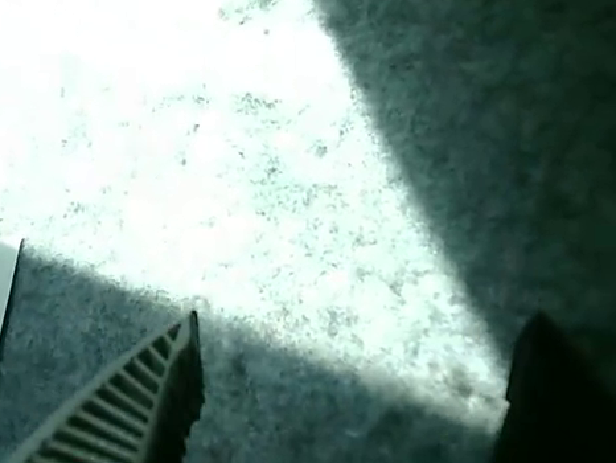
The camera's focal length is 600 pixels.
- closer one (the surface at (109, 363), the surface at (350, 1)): surface at (109, 363)
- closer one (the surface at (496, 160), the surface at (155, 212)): surface at (496, 160)
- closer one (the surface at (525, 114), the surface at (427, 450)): surface at (427, 450)
